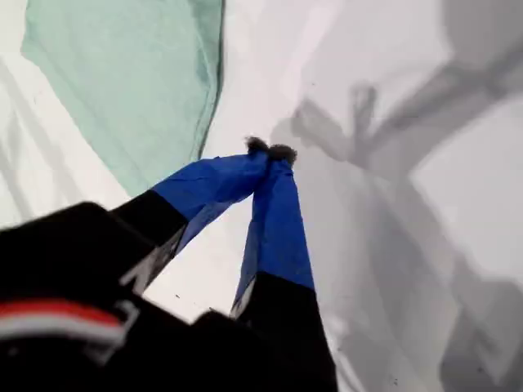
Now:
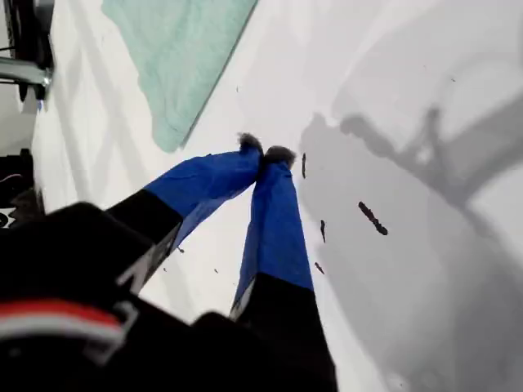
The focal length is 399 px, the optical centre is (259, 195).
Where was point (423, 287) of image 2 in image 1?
[353, 239]
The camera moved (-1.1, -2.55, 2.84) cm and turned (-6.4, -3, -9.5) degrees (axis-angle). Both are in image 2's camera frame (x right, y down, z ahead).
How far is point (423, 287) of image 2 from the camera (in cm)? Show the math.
Match in image 1: (353, 239)
Lens distortion: small
Without the rotation = (353, 239) rotated by (6.4, 3, 9.5) degrees = (369, 211)
Disparity in y = 211 − 287 = -76 px
Pixels from centre = 211 − 195 = 16 px
Depth = (focal length × move down − pixels from centre × move ahead) / disparity = (399 × (-2.55) − 16 × 2.84) / (-76) = (-1017.45 − 45.44) / (-76) = -1062.89 / (-76) = 14.0 cm
